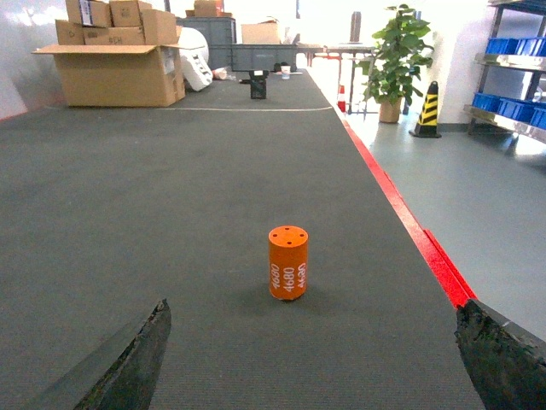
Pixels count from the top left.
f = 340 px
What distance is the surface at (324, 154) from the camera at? 91.5 cm
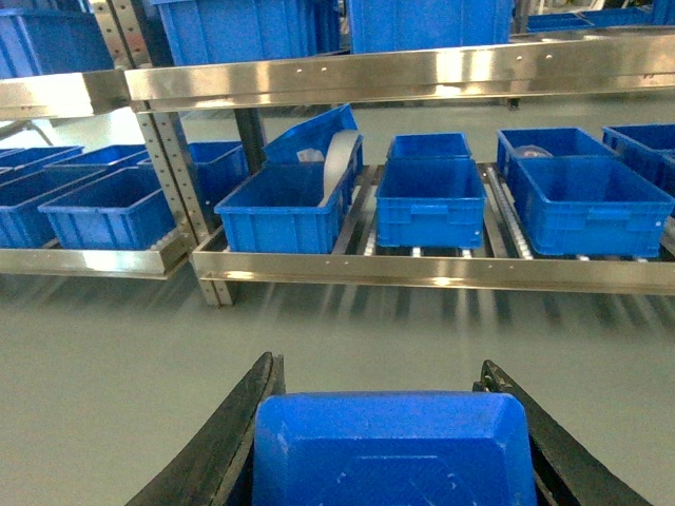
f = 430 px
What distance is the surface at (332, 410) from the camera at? 6.7 cm
